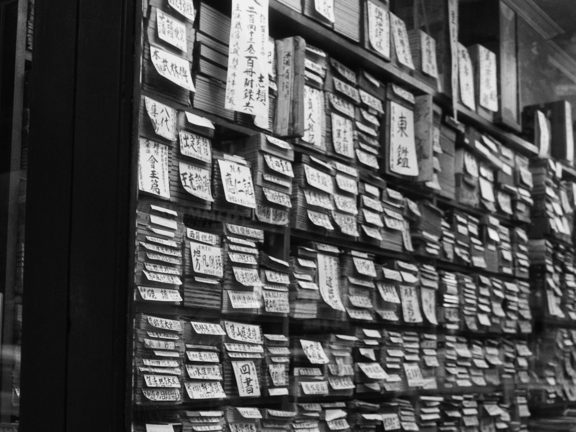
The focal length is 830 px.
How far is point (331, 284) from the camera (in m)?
2.747
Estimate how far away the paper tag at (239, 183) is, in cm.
241.0
